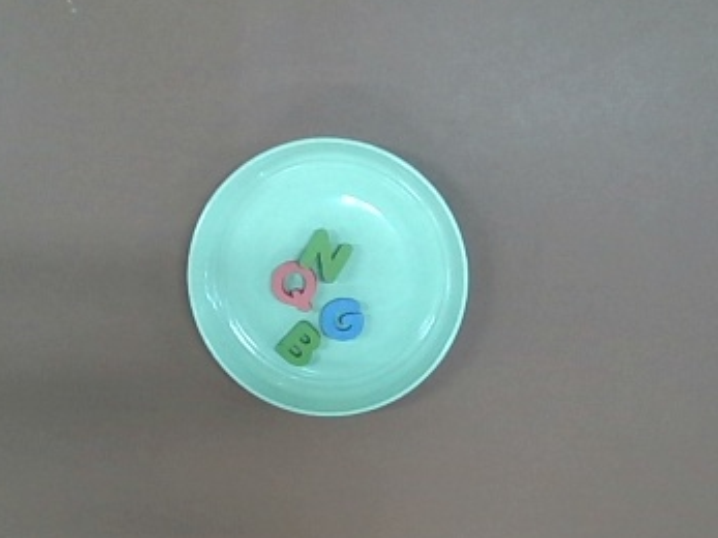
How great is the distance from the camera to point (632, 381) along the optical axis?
592mm

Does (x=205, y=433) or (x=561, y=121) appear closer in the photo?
(x=561, y=121)

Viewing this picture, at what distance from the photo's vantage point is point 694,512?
1.975 feet

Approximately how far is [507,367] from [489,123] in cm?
17.8

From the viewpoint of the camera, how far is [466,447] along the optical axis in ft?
1.982

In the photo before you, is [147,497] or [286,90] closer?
[286,90]

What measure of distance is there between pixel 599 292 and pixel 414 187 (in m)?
0.156

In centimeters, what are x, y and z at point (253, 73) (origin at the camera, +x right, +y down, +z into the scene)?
(-7.4, -13.6, 57.6)

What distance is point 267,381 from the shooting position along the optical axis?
588 millimetres

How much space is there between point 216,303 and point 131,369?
0.091 meters

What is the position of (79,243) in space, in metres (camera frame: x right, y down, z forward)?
(-0.206, -0.018, 0.597)

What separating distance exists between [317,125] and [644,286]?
0.865ft

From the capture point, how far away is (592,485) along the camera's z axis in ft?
1.980

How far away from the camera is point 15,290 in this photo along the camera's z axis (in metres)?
0.604

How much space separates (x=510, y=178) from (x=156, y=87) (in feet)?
0.848

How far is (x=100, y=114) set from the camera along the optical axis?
1.916ft

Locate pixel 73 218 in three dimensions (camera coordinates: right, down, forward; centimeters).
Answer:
(-20.9, -3.6, 59.5)

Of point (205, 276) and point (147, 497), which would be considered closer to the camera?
point (205, 276)

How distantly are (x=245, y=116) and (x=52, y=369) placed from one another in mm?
241

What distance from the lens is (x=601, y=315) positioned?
586 mm

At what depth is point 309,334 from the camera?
0.590 meters
